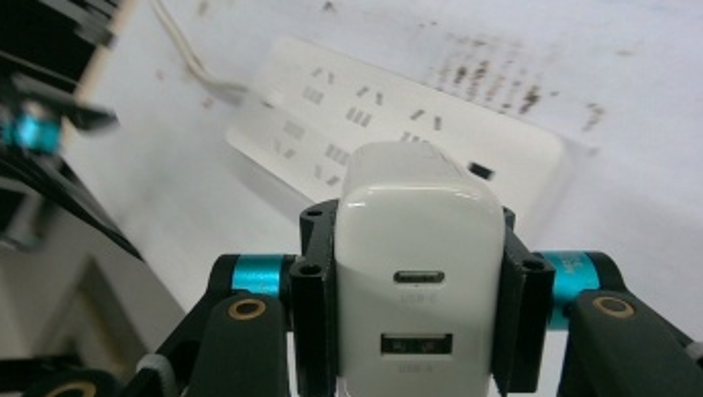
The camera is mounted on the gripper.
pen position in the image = Pen not visible.
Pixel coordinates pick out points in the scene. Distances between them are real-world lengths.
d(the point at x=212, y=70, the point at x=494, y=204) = 0.37 m.
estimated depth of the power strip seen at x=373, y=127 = 0.25 m.
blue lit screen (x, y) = Blue lit screen not visible.
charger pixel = x=416, y=279
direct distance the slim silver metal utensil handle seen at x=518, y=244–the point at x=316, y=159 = Slim silver metal utensil handle not visible.
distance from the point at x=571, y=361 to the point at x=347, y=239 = 0.04 m.
